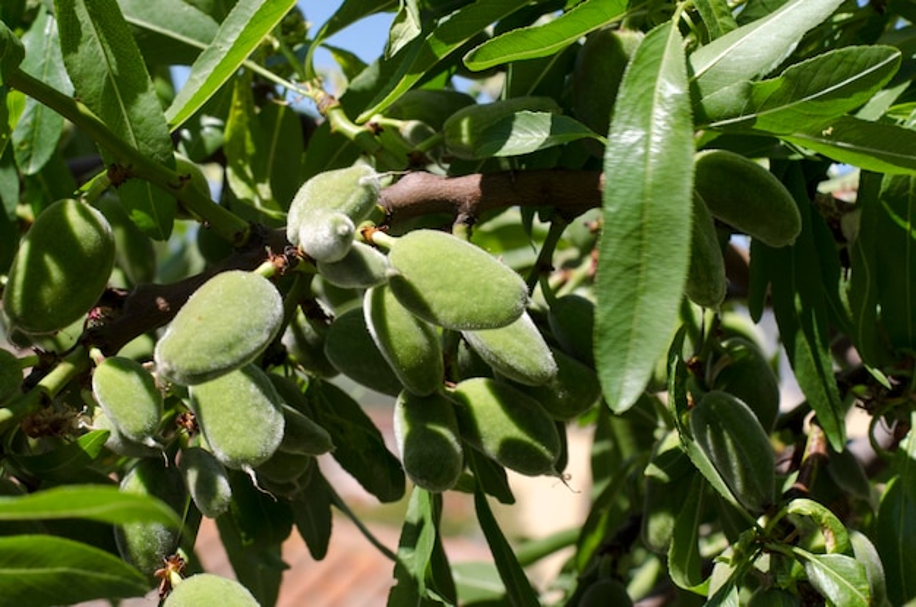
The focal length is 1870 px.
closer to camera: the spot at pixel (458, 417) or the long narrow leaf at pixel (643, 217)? long narrow leaf at pixel (643, 217)
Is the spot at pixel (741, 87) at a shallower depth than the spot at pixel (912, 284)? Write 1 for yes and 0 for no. 1
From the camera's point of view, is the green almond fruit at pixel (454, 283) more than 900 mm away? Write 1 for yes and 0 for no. 0
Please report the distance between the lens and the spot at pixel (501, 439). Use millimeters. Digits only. 497
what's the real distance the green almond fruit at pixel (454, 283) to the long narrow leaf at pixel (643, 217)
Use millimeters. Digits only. 53
